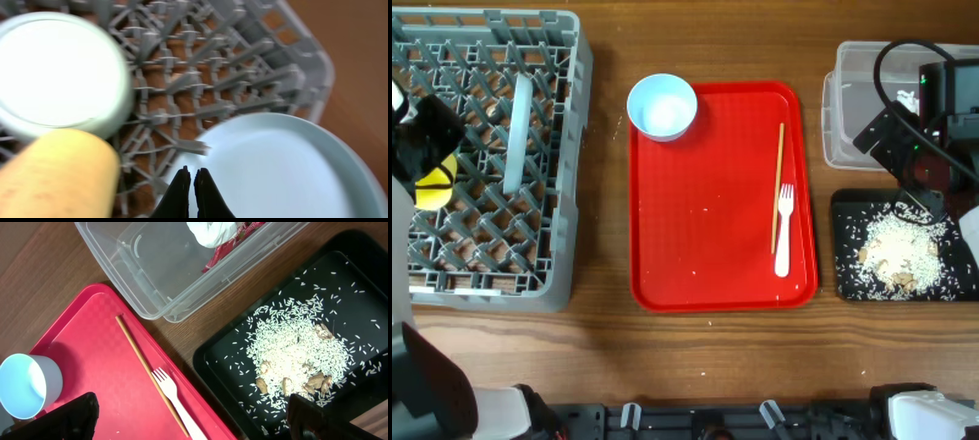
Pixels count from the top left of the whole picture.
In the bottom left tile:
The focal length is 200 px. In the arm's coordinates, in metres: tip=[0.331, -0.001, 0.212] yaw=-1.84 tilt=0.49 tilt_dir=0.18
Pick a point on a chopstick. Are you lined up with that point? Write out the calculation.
Chopstick: at (142, 360)
Spot straight below the gripper: (224, 353)
Gap right in the picture ≈ -0.141 m
Gap up in the picture ≈ -0.017 m
Picture right, in the arm's axes = (cos(yaw), sin(yaw)) = (cos(-1.84), sin(-1.84)) = (-0.266, -0.964)
Picture up, in the arm's axes = (-sin(yaw), cos(yaw)) = (0.964, -0.266)
Move = gap right × picture right + gap up × picture up = -0.141 × (-0.266, -0.964) + (-0.017) × (0.964, -0.266) = (0.021, 0.140) m
Goal = tip + move = (0.331, -0.001) + (0.021, 0.140) = (0.352, 0.139) m
Length of the move = √(0.021² + 0.140²) = 0.142 m
Lined up (within 0.02 m)? 0.142 ≥ 0.02, so no
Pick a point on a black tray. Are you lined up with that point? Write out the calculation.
Black tray: at (364, 289)
Spot straight below the gripper: (224, 353)
Gap right in the picture ≈ 0.189 m
Gap up in the picture ≈ 0.093 m
Picture right, in the arm's axes = (cos(yaw), sin(yaw)) = (cos(-1.84), sin(-1.84)) = (-0.266, -0.964)
Picture up, in the arm's axes = (-sin(yaw), cos(yaw)) = (0.964, -0.266)
Move = gap right × picture right + gap up × picture up = 0.189 × (-0.266, -0.964) + 0.093 × (0.964, -0.266) = (0.039, -0.207) m
Goal = tip + move = (0.331, -0.001) + (0.039, -0.207) = (0.370, -0.208) m
Length of the move = √(0.039² + (-0.207)²) = 0.211 m
Lined up (within 0.02 m)? 0.211 ≥ 0.02, so no
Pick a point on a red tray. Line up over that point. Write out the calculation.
Red tray: at (91, 344)
Spot straight below the gripper: (224, 353)
Gap right in the picture ≈ -0.252 m
Gap up in the picture ≈ 0.010 m
Picture right, in the arm's axes = (cos(yaw), sin(yaw)) = (cos(-1.84), sin(-1.84)) = (-0.266, -0.964)
Picture up, in the arm's axes = (-sin(yaw), cos(yaw)) = (0.964, -0.266)
Move = gap right × picture right + gap up × picture up = -0.252 × (-0.266, -0.964) + 0.010 × (0.964, -0.266) = (0.077, 0.240) m
Goal = tip + move = (0.331, -0.001) + (0.077, 0.240) = (0.408, 0.239) m
Length of the move = √(0.077² + 0.240²) = 0.252 m
Already lined up (within 0.02 m)? 0.252 ≥ 0.02, so no
